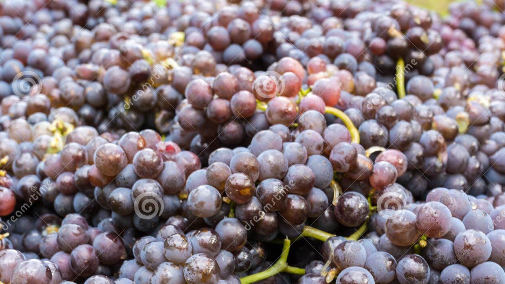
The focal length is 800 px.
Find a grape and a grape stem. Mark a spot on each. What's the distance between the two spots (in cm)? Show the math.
Grape: at (31, 278), depth ≈ 27.1 cm
Grape stem: at (327, 235), depth ≈ 30.2 cm
Gap across the image ≈ 10.6 cm
Depth gap = 30.2 - 27.1 = 3.1 cm
Total distance = √(gap across the image² + depth gap²) = √(10.6² + 3.1²) = 11.0 cm
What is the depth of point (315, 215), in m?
0.301
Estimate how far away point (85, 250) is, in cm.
30.1
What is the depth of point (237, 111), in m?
0.325
